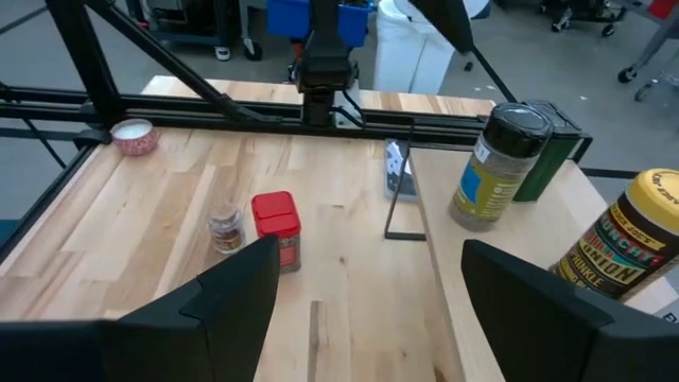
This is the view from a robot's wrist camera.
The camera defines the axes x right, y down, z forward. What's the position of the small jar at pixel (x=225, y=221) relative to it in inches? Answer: (-5.3, 1.3, 15.9)
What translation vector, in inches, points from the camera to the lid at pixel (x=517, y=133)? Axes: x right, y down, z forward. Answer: (4.8, -1.7, 9.3)
